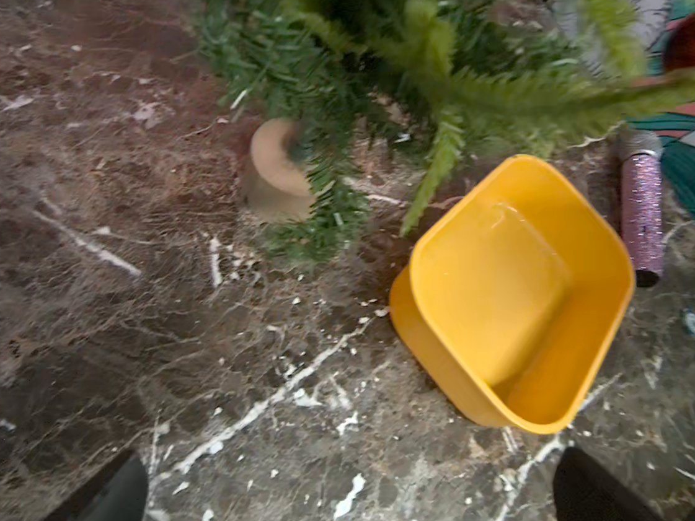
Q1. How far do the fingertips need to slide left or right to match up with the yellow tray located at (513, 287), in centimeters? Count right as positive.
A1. +16.7

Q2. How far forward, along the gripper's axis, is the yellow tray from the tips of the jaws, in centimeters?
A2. 28.8

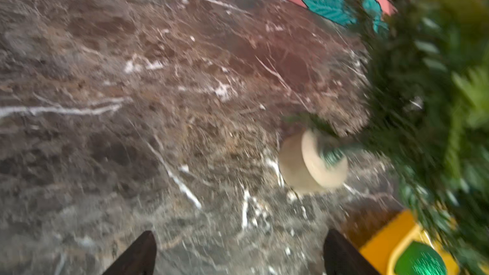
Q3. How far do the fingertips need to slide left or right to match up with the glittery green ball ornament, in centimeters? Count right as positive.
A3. +23.1

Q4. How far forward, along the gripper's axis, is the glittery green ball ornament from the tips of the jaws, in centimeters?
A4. 10.2

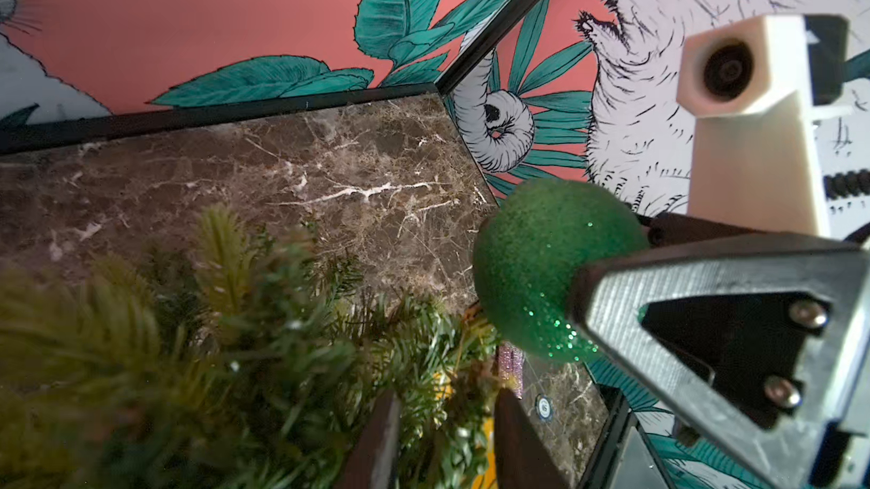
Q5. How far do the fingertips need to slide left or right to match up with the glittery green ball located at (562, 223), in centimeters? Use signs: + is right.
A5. +3.3

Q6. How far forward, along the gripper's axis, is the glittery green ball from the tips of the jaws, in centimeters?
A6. 2.7

